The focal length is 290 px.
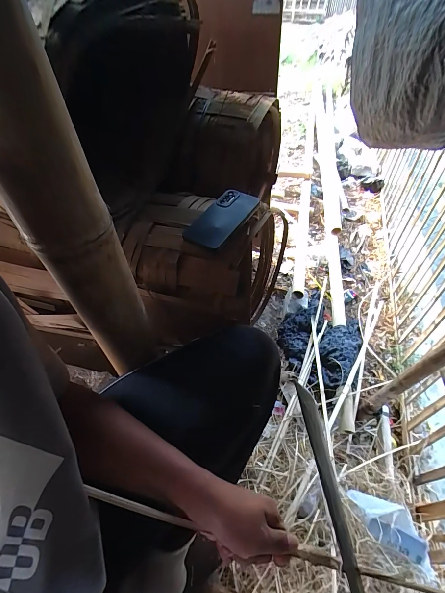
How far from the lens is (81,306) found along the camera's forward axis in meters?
0.34

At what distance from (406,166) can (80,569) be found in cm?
261.0

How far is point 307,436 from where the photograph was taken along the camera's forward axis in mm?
1132

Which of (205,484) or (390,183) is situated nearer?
(205,484)

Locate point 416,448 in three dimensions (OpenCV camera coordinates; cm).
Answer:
(73.4, 57.4, 108.0)

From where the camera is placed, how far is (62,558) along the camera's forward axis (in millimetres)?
287

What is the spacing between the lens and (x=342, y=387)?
119.2 centimetres

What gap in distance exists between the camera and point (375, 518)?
86.0cm

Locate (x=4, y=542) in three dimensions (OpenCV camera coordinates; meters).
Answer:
(-0.193, 0.217, 0.252)

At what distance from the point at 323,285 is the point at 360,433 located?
81.8 cm

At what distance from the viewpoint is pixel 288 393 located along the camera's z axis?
1228 mm

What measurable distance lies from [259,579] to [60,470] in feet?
2.62

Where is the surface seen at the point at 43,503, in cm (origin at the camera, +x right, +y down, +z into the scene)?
(-18.2, 21.0, 28.9)

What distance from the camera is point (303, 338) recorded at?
140.2cm

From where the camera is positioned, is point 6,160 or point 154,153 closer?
point 6,160

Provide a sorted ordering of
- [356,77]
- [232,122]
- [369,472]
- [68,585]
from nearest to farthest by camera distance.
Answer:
[68,585]
[232,122]
[369,472]
[356,77]

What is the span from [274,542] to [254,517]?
0.03 meters

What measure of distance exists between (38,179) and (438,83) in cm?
89.3

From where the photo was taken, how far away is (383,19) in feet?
2.71

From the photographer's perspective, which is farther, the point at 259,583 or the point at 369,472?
the point at 369,472

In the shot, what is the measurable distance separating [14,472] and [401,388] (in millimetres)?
1088

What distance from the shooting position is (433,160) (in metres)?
1.51

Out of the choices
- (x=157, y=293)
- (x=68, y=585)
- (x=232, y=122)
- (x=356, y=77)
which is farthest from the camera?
(x=356, y=77)
